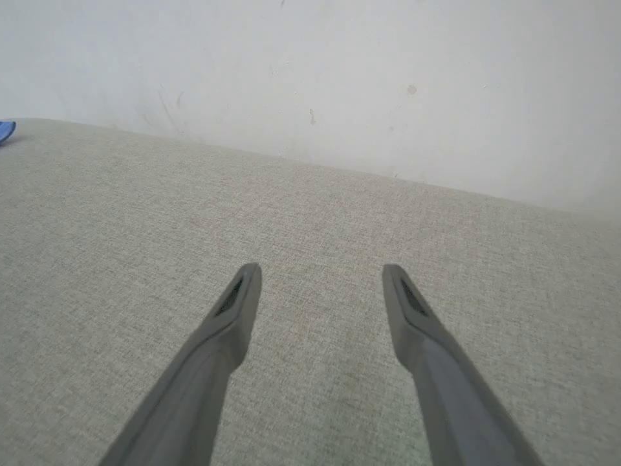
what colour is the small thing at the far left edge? Blue
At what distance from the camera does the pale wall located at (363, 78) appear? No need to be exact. That's 37 centimetres.
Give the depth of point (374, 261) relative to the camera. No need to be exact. Roughly 19 centimetres.
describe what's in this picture Two dark grey gripper fingers are held open over a plain grey-beige, fabric-like surface, with a scuffed pale wall behind and a bit of something blue at the left edge.
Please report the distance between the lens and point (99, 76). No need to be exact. About 56 centimetres.
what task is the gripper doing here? No clear task, gripper open and empty
